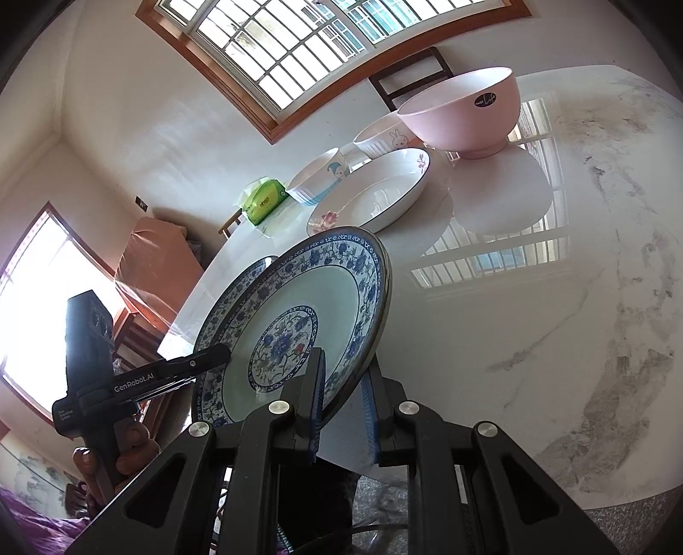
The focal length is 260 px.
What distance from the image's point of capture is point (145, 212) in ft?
7.423

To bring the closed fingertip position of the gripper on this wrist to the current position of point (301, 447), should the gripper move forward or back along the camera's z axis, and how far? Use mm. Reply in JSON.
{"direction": "back", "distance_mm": 62}

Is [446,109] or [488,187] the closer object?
[446,109]

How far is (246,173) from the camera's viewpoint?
61.50 inches

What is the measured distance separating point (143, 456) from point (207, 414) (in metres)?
0.083

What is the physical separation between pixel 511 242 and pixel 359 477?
182mm

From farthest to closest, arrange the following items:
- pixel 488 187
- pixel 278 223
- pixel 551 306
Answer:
pixel 278 223, pixel 488 187, pixel 551 306

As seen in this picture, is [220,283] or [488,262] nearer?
[488,262]

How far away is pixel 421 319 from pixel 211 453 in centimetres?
14.6

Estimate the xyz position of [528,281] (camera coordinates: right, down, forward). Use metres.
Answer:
(0.114, -0.005, 0.130)

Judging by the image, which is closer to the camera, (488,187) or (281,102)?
(488,187)

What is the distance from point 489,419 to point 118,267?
2.950 metres

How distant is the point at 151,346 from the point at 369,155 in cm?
303.5

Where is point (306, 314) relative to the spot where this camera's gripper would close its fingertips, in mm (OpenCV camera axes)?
(-26, -18, 60)

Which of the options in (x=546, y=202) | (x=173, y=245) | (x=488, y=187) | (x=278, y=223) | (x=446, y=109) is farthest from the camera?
(x=173, y=245)

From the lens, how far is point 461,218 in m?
0.202

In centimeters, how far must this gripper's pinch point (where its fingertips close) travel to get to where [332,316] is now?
4.6

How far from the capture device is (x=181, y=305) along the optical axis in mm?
2086

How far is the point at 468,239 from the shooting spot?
0.183 metres

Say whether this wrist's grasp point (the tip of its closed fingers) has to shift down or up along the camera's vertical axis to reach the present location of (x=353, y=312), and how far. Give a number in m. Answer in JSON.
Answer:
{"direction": "up", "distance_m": 0.023}

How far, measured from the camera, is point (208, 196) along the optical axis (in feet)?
6.017

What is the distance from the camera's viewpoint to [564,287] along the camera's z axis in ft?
0.362

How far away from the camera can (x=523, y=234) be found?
0.151m

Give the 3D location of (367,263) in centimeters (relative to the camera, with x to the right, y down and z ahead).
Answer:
(1.6, -1.6, 15.8)

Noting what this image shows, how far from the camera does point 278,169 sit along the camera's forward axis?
1473 mm

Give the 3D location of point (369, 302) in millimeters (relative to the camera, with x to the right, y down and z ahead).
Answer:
(15, 7, 141)

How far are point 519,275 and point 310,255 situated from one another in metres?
0.160
